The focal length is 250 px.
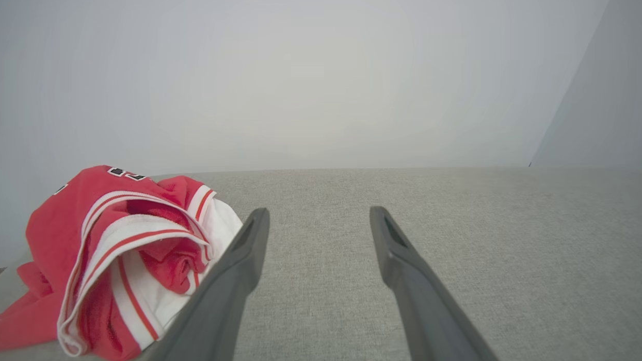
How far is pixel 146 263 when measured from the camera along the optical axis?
0.199m

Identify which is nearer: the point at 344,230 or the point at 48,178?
the point at 344,230

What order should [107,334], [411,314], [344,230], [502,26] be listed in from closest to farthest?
[411,314] < [107,334] < [344,230] < [502,26]

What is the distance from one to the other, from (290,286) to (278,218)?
0.098m

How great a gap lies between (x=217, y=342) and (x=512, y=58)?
725mm

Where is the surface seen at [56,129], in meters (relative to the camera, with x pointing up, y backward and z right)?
(0.111, -0.529, -0.573)

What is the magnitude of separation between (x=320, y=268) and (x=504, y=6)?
2.046 ft

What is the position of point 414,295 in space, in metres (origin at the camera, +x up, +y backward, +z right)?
(-0.032, -0.067, 0.026)

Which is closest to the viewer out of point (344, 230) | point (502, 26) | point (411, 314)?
point (411, 314)

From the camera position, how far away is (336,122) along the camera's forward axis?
578mm

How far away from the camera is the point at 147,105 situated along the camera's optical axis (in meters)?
0.524

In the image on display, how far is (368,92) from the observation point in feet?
1.808

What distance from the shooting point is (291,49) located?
1.633ft

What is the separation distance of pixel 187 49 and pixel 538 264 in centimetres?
62.7

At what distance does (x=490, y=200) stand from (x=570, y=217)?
99mm

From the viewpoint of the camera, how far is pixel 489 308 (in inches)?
8.14

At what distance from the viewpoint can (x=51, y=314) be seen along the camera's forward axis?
0.627ft

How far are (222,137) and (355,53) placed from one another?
0.338m

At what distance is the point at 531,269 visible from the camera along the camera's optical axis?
0.783ft

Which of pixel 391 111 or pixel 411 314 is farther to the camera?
pixel 391 111

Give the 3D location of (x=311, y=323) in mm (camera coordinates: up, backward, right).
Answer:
(-115, -197, -7)

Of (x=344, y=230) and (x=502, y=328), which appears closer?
(x=502, y=328)

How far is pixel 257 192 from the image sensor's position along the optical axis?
363 millimetres
